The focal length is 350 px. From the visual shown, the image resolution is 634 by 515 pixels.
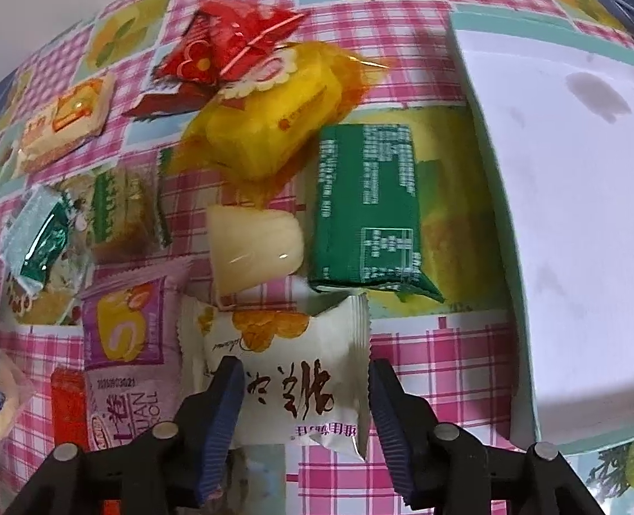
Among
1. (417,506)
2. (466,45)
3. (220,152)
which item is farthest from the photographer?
(466,45)

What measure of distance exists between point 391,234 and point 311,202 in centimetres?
5.2

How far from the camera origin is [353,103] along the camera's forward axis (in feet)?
0.554

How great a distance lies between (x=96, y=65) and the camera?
0.854ft

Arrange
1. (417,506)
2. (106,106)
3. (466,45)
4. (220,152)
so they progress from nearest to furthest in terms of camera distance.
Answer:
(417,506), (220,152), (466,45), (106,106)

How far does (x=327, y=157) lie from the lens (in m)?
0.141

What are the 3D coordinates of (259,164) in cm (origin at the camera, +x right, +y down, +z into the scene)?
(-2.5, -4.1, 14.8)

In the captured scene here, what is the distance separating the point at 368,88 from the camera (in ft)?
0.563

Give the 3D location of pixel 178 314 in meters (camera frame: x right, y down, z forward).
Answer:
(-0.055, 0.022, 0.128)

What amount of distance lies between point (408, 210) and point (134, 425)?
0.443 feet

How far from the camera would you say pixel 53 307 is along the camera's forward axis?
0.568 feet

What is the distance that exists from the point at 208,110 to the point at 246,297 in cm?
8.8

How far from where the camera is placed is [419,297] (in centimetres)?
14.2

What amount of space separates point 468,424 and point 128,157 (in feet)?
0.803

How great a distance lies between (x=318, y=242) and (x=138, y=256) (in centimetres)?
10.6

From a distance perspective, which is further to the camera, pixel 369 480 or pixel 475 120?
pixel 475 120

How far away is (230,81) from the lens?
0.142 m

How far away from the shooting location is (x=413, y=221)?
0.126m

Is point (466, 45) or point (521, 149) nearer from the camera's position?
point (521, 149)

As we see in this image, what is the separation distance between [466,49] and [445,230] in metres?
0.131

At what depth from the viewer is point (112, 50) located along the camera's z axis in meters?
0.262

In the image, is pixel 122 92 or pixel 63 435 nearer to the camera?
pixel 63 435

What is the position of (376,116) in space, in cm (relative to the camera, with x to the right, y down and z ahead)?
(3.2, -7.6, 17.6)
